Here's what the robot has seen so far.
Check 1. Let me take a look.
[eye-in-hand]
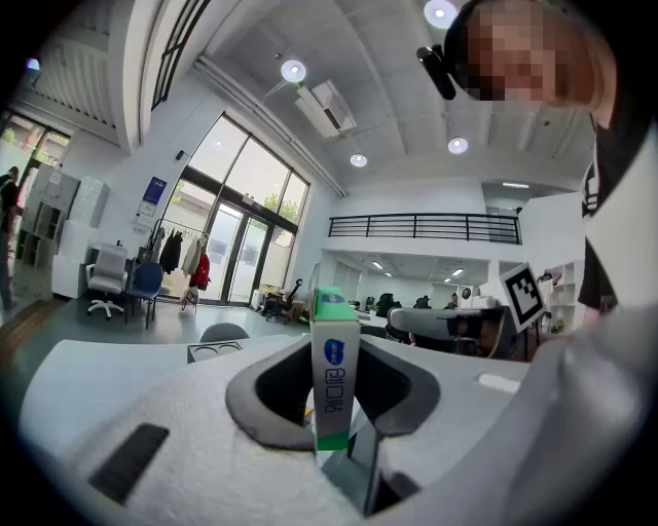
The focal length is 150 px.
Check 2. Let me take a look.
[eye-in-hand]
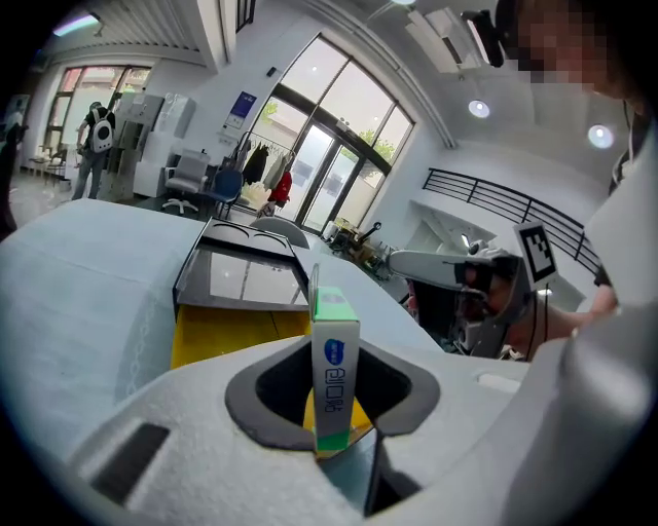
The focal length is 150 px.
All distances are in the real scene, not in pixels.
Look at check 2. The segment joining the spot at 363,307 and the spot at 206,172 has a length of 2.97 m.
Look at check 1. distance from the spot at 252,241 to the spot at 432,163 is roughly 6.28 m
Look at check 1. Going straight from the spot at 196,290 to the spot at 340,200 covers 5.61 m.
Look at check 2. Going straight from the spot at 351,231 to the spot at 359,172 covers 1.62 m.
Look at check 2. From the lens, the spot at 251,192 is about 3.02 m away.
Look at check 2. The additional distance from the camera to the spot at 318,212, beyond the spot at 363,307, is 3.44 m.
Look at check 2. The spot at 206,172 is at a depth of 1.91 m.
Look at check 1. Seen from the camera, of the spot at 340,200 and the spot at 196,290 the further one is the spot at 340,200.
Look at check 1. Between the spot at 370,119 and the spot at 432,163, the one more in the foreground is the spot at 370,119.
